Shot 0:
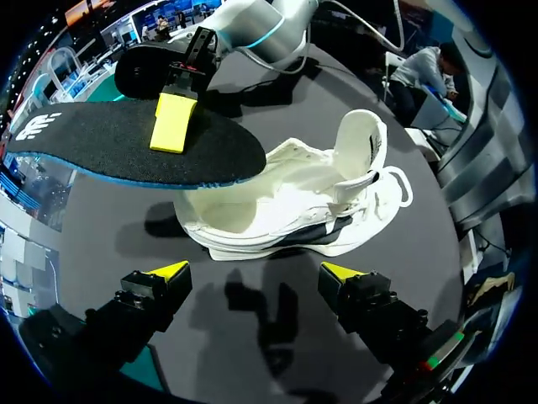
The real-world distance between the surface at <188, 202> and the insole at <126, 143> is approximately 0.082 m.
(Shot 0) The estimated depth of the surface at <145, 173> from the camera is 0.077 m.
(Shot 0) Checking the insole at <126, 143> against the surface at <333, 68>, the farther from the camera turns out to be the surface at <333, 68>.
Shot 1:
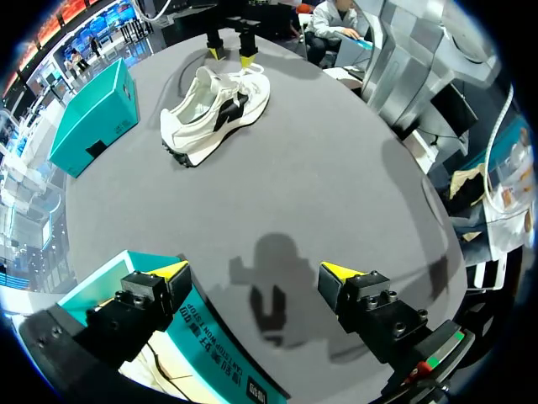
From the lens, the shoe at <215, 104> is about 0.273 m away.
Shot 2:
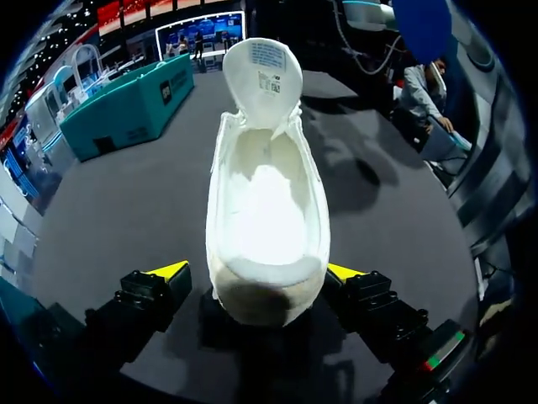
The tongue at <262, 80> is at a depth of 0.129 m.
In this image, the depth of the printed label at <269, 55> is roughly 0.105 m.
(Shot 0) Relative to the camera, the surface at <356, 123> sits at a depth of 0.109 m.
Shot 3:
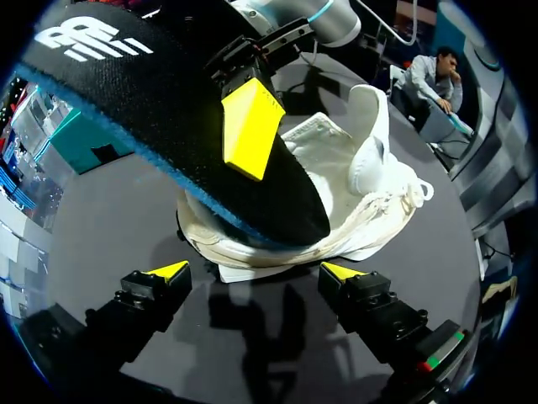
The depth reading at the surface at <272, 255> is 0.115 m.
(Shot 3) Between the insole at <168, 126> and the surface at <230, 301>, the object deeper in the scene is the surface at <230, 301>.
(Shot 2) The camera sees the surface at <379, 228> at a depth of 0.193 m.
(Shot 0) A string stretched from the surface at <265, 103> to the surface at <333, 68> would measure 0.356 m.
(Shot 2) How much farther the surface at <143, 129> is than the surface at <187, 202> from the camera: 0.067 m.
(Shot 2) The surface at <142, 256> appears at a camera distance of 0.169 m.
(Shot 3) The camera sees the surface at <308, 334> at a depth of 0.144 m.
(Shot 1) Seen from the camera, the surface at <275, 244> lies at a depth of 0.290 m.
